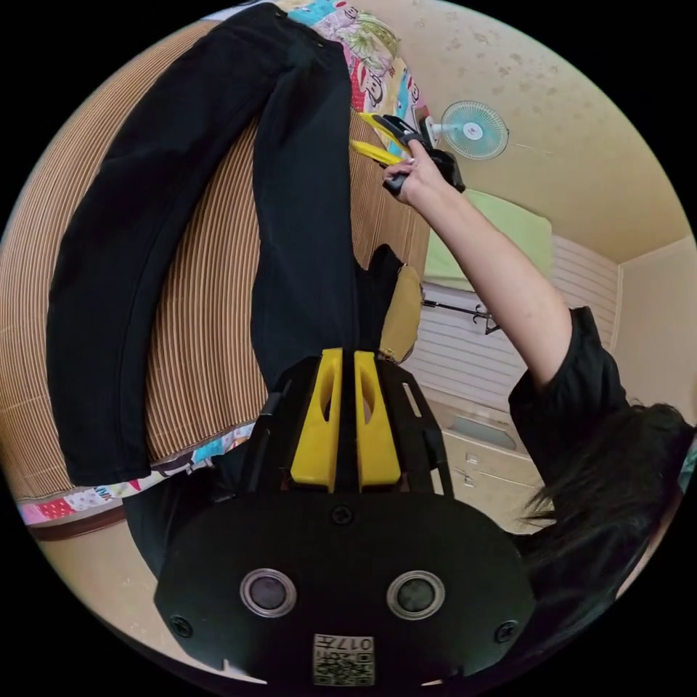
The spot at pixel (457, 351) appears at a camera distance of 8.1 ft.
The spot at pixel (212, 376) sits 1.0 ft from the camera.
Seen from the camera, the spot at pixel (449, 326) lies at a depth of 8.1 ft.
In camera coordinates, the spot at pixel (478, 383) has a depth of 7.7 ft.
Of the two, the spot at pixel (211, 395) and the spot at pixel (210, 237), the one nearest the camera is the spot at pixel (210, 237).
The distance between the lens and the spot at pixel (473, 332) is 7.6 ft.
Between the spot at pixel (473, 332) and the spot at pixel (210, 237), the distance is 8.9 ft.
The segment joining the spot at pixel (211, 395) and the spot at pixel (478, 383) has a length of 9.3 ft.
